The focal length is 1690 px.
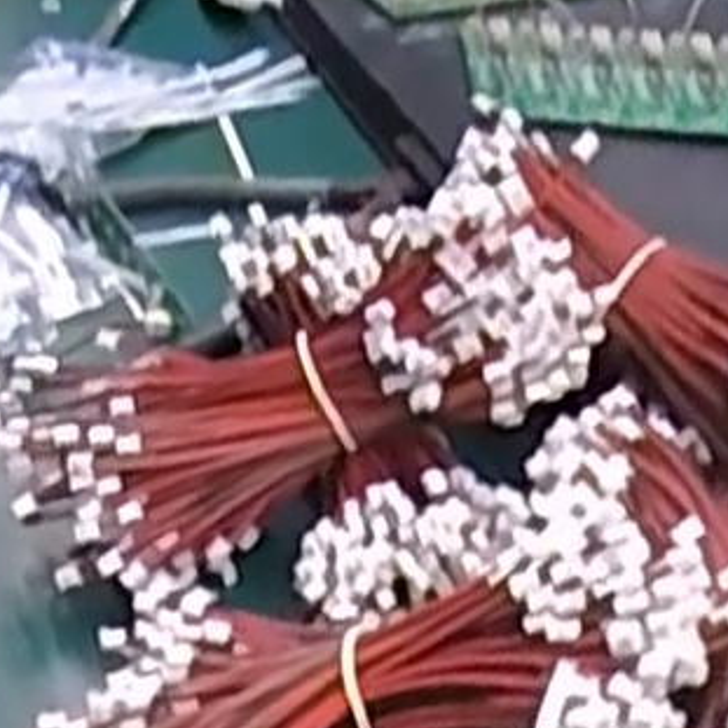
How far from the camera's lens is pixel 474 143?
54.7 cm

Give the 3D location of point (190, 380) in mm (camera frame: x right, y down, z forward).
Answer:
(-52, 5, 508)

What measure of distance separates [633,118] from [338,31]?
130 mm

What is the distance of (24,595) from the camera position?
523mm

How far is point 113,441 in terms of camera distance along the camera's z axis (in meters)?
0.490

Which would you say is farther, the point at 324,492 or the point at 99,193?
the point at 99,193

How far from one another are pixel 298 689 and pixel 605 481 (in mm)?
100

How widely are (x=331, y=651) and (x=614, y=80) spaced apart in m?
0.336

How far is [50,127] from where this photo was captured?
665 mm

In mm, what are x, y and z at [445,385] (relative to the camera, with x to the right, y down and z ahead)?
(24, 6, 489)

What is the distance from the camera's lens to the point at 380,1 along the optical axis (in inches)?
29.05

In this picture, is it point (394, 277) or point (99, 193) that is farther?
point (99, 193)

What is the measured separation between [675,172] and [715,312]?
150mm

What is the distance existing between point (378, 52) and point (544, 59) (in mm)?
68

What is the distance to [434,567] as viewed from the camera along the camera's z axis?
46.7 cm

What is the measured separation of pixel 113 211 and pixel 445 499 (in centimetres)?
21.3

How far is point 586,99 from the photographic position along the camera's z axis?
68.1cm

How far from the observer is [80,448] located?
490 mm

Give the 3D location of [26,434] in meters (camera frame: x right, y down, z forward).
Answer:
(-0.098, 0.021, 0.490)

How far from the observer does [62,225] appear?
0.651m
